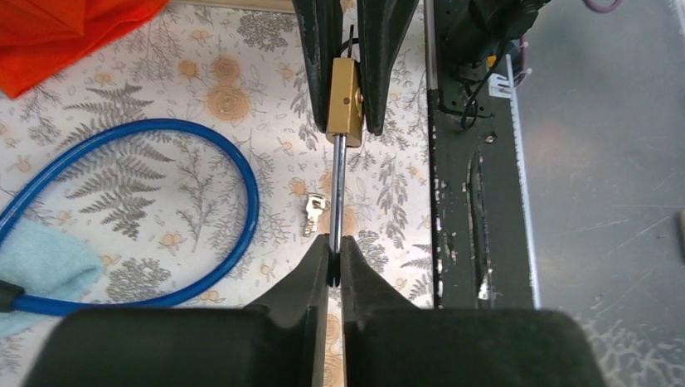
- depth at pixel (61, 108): 33.5 cm
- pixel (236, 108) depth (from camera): 38.1 cm
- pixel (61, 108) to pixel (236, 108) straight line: 16.1 cm
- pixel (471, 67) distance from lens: 46.3 cm
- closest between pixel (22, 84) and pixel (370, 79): Pixel (370, 79)
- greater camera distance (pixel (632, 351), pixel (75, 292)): Pixel (632, 351)
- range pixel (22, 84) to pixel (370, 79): 37.3 cm
